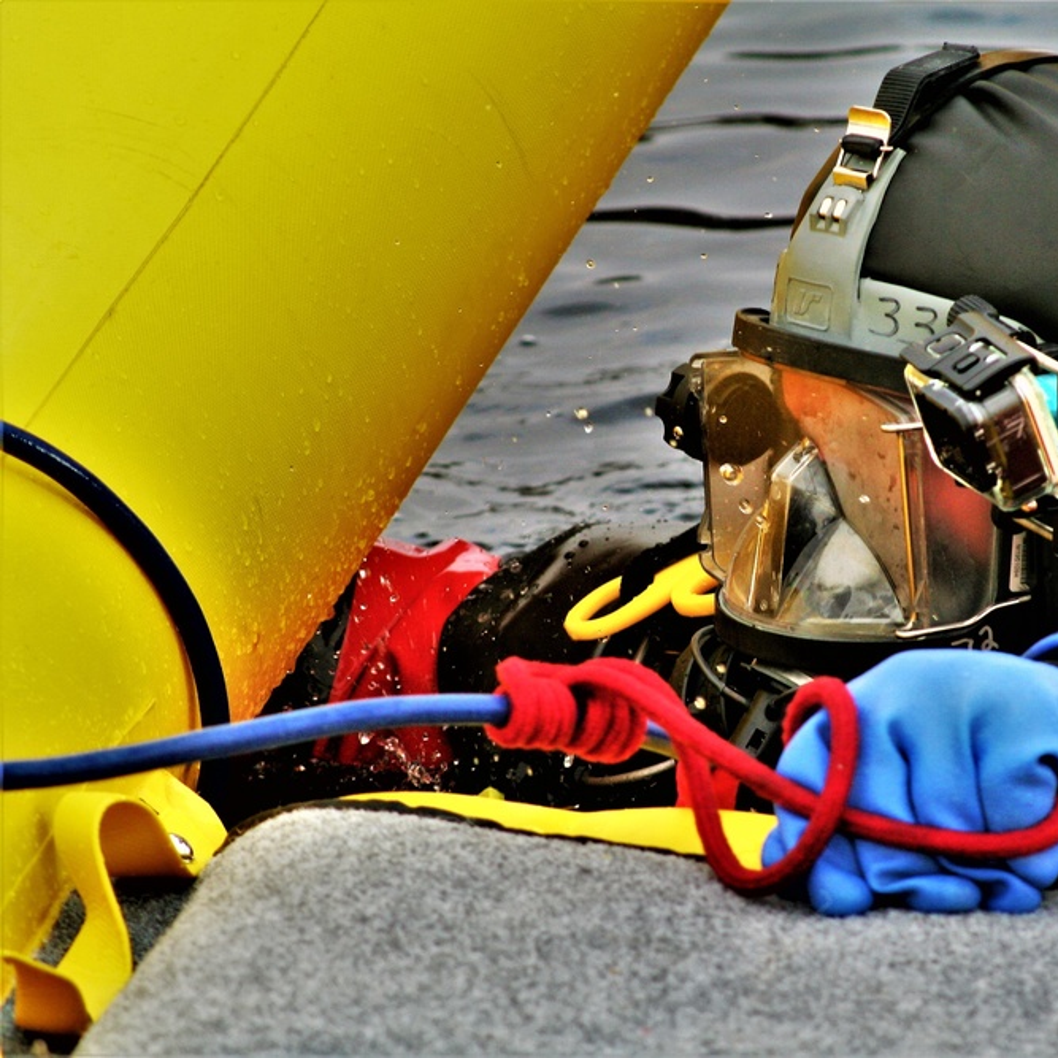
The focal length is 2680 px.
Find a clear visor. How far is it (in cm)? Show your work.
Location: (835, 508)
Endpoints: (698, 365), (971, 619)
Size in the image = √((971 - 698)² + (619 - 365)²) = 373 px
Real size ≈ 16.0 cm
Depth = focal length · real size / size in the image = 2680 · 16.0 / 373 = 115.0 cm
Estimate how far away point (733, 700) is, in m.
1.176
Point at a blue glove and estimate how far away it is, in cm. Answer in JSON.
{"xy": [962, 778], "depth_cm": 93.0}
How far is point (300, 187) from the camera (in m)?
1.149
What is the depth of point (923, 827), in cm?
93.3
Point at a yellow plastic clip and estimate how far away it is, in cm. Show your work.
Location: (644, 603)
Endpoints: (562, 625), (716, 581)
Size in the image = √((716 - 562)² + (625 - 581)²) = 160 px
Real size ≈ 7.9 cm
Depth = focal length · real size / size in the image = 2680 · 7.9 / 160 = 132.3 cm
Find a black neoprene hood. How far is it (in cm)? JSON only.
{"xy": [1050, 195], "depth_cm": 112.3}
